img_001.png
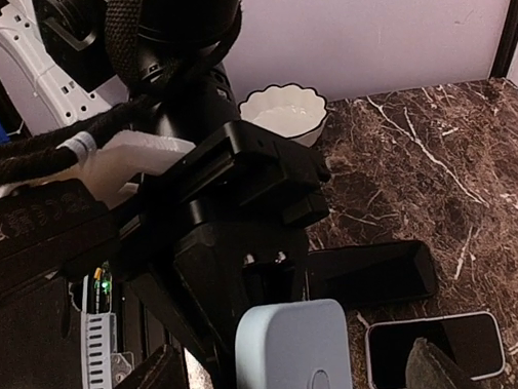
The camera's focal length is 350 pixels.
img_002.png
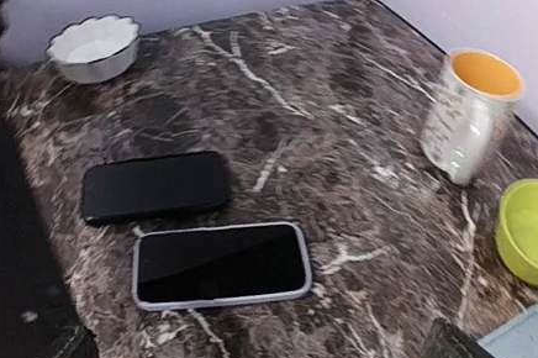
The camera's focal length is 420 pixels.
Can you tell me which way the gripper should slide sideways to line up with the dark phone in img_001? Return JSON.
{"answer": "right"}
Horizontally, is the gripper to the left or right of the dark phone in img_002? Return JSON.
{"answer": "right"}
